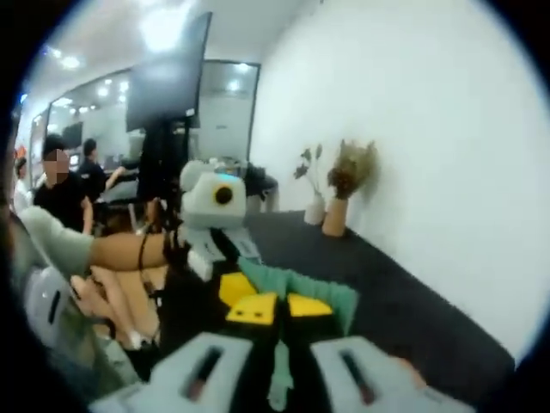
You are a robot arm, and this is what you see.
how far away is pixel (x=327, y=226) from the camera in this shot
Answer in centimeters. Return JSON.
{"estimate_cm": 65.8}
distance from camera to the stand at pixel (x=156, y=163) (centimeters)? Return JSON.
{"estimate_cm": 57.3}
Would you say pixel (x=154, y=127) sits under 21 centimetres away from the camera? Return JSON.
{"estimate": false}
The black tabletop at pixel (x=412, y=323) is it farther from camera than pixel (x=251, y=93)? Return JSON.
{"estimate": false}
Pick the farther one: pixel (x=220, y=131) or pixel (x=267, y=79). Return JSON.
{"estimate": "pixel (x=220, y=131)"}
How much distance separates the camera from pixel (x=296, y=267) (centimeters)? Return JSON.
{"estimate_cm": 47.0}
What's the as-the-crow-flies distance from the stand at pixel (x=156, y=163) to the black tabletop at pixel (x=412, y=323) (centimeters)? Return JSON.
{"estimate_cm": 95.6}
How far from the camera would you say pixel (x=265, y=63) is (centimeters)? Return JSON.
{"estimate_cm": 178.0}
